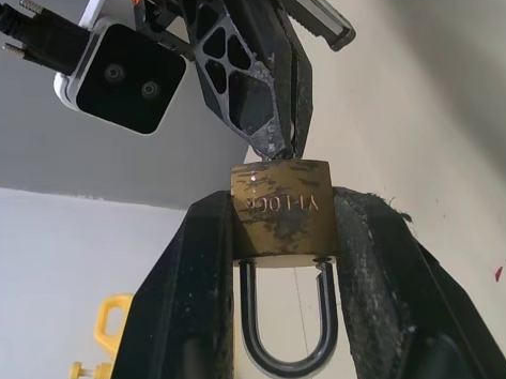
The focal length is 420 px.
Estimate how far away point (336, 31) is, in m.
0.174
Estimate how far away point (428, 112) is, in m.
0.237
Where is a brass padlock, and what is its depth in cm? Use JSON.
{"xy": [284, 207], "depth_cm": 9.4}
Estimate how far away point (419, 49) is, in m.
0.252
